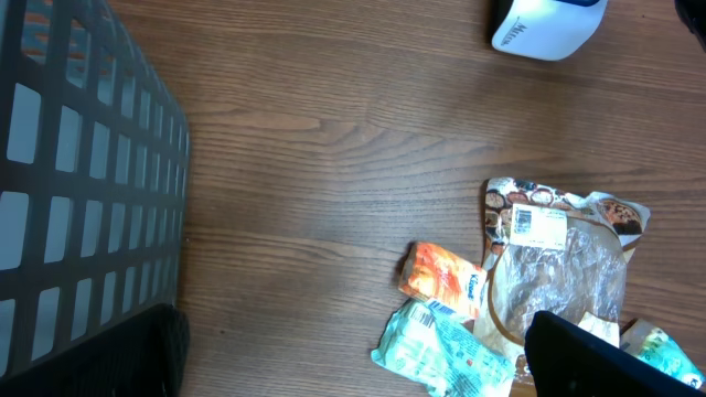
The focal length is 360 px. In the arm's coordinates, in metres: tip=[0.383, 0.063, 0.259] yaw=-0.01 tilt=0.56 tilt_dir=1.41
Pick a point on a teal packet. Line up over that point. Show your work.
Teal packet: at (430, 351)
Going straight down, the gripper lands at: (327, 258)
Error right in the image: about 0.098 m
Error up in the image: about -0.085 m
Image right, in the arm's axes = (cos(yaw), sin(yaw)) = (cos(-0.01), sin(-0.01)) = (1.000, -0.010)
Image up, in the arm's axes = (-sin(yaw), cos(yaw)) = (0.010, 1.000)
Move = error right * image right + error up * image up = 0.098 * (1.000, -0.010) + (-0.085) * (0.010, 1.000) = (0.097, -0.086) m
Target = tip + move = (0.383, 0.063) + (0.097, -0.086) = (0.480, -0.023) m
Distance to move = sqrt(0.097^2 + (-0.086)^2) = 0.130 m
Lined up before moving (within 0.02 m)? 0.130 >= 0.02, so no
